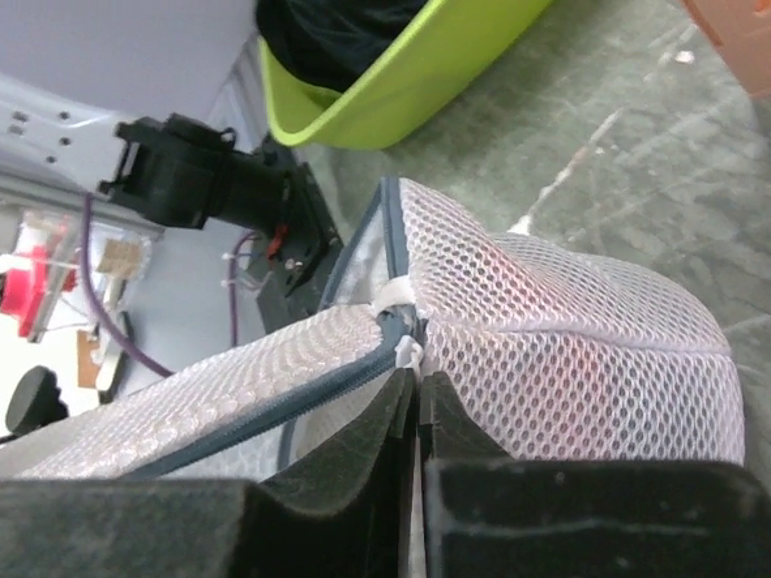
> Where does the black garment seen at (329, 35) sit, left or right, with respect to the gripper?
left
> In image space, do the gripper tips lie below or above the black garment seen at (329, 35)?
below
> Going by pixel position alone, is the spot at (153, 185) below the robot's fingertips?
no
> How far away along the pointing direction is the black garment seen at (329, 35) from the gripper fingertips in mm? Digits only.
323
